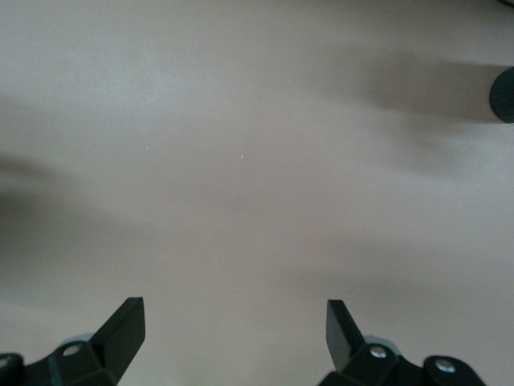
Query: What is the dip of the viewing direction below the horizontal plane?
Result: 82 degrees.
